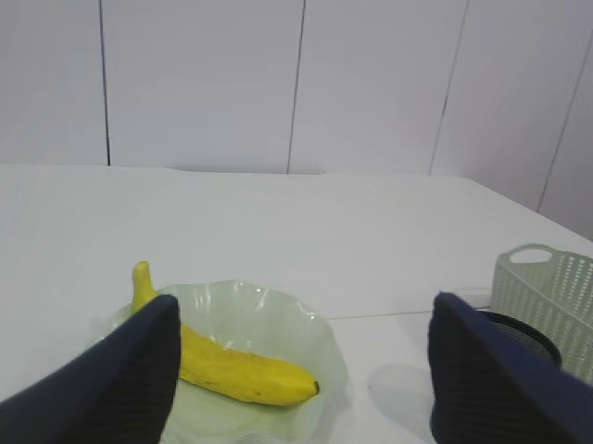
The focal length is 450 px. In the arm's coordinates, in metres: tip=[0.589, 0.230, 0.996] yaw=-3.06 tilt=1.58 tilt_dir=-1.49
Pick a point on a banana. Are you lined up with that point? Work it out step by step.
Banana: pixel (239, 375)
Going straight down, the gripper lands: below the picture
Offset right in the picture ≈ -0.022 m
Offset up in the picture ≈ 0.224 m
Picture right, in the arm's axes = (cos(yaw), sin(yaw)) = (cos(-3.06), sin(-3.06)) = (-0.997, -0.082)
Picture up, in the arm's axes = (-sin(yaw), cos(yaw)) = (0.082, -0.997)
Move = offset right · picture right + offset up · picture up = -0.022 · (-0.997, -0.082) + 0.224 · (0.082, -0.997) = (0.040, -0.222) m
Target = tip + move = (0.589, 0.230) + (0.040, -0.222) = (0.629, 0.008) m
Length of the move = √(0.040² + (-0.222)²) = 0.226 m
Lined up (within 0.02 m)? 0.226 ≥ 0.02, so no
